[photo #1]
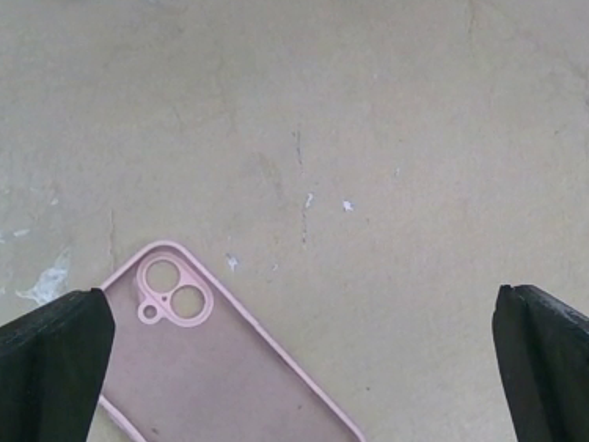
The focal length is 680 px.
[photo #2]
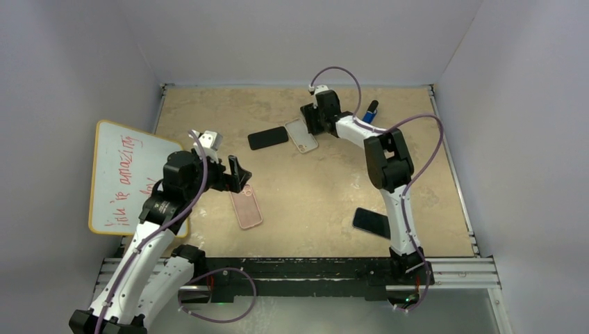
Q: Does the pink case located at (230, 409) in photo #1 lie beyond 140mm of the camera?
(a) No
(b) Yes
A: (b)
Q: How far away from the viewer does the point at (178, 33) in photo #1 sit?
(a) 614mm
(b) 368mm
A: (b)
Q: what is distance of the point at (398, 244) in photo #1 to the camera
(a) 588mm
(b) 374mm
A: (b)
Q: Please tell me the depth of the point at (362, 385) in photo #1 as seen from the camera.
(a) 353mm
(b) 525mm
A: (a)
